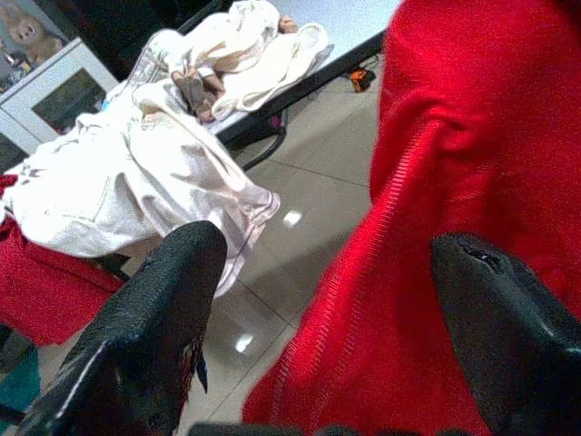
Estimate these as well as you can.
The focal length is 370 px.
i need the depth for the surface at (498,315)
[inches] Leave out the unit.
Answer:
2.7
Now determine: the surface at (437,298) or the surface at (293,98), which is farther from the camera?
Answer:
surface at (293,98)
Find the real distance, not the image one, between the surface at (461,76) and the surface at (145,54). [inches] Leave out the unit.
Answer:
24.3
